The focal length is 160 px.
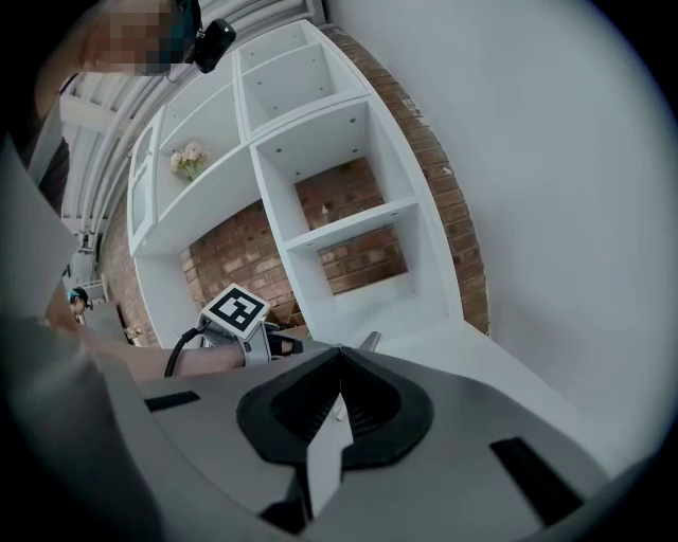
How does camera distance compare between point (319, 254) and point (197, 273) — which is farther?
point (197, 273)

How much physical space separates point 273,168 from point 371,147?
0.26 m

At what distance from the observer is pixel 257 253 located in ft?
2.09

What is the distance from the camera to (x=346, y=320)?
468 mm

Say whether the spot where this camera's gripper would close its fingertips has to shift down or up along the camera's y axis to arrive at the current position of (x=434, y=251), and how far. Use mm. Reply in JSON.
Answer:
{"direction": "up", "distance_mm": 84}

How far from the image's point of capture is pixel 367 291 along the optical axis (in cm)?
51.2

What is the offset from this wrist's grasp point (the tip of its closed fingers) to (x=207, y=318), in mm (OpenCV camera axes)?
(-152, 6, 48)

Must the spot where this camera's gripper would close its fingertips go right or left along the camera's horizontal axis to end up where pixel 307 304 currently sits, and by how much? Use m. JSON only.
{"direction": "left", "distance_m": 0.057}

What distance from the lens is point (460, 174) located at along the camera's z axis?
1.565 feet

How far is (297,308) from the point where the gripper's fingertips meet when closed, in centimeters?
39.3

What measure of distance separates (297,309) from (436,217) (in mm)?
432

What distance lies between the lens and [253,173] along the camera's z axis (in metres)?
0.39

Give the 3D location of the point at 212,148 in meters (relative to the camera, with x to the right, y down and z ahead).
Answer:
(-0.526, -0.494, 0.459)

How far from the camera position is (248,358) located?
14.6 cm

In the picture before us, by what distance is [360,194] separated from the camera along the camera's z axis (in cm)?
56.3

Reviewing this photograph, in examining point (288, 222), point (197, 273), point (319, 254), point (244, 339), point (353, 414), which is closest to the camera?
point (353, 414)

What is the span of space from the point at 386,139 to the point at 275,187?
10.29 inches

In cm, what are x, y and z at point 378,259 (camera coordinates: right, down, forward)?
(14.2, -3.2, 57.9)

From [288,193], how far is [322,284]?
27.8cm

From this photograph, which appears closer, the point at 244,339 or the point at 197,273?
the point at 244,339

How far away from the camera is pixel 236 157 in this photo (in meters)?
0.30

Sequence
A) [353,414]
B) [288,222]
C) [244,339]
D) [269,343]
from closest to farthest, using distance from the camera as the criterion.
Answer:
1. [353,414]
2. [244,339]
3. [269,343]
4. [288,222]

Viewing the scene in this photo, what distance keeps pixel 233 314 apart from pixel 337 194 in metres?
0.54

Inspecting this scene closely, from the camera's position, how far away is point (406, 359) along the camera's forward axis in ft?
0.79

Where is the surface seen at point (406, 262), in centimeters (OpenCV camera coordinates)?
(20.2, -2.0, 46.9)

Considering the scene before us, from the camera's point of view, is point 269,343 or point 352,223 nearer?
point 269,343

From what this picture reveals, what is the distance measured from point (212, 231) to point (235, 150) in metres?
0.55
